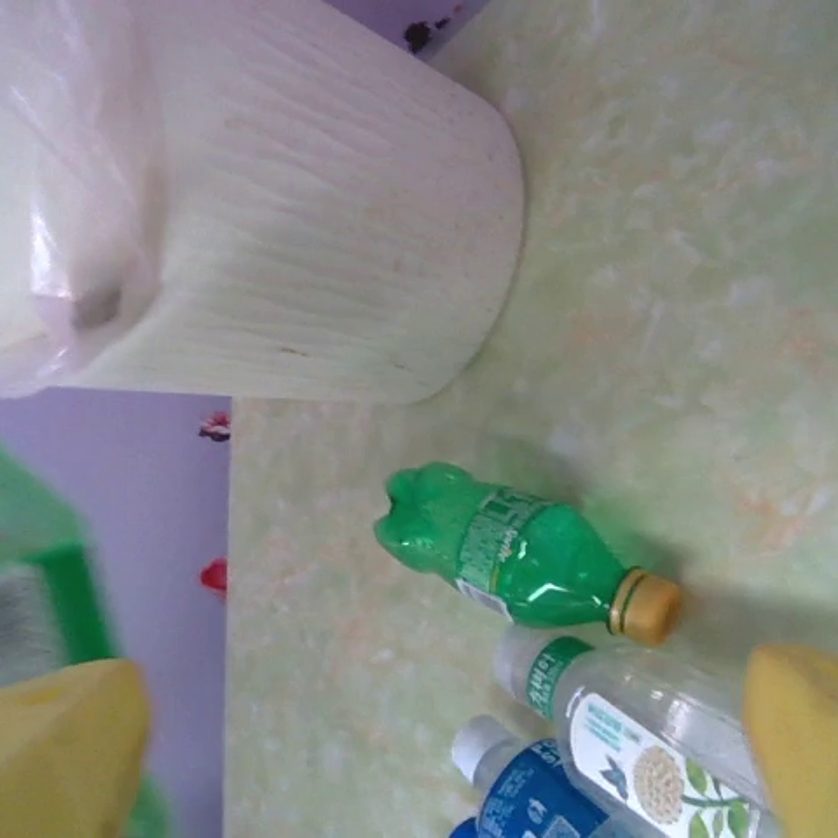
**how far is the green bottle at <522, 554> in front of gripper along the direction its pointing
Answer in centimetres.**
Around 18.7 centimeters to go.

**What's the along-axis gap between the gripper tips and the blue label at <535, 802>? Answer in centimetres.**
Still 12.1 centimeters.

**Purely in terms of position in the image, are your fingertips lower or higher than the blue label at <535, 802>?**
In the image, the fingertips appear higher than the blue label at <535, 802>.

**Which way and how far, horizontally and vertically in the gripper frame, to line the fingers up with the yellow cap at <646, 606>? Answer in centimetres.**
To center the yellow cap at <646, 606> on the tool axis, the gripper moves 8.8 centimeters to the right and 11.8 centimeters down.

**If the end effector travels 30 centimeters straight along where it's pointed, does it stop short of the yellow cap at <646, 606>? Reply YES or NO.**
NO

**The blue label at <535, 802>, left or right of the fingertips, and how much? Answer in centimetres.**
4.1 centimeters to the right, roughly.

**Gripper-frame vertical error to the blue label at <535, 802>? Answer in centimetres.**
For the arm to point straight at the blue label at <535, 802>, its up/down shift in the gripper's frame is 19.2 centimeters down.

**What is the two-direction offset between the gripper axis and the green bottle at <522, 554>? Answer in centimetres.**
Move the gripper 3.9 centimeters to the right and 11.3 centimeters down.

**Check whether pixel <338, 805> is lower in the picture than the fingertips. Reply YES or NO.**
YES.

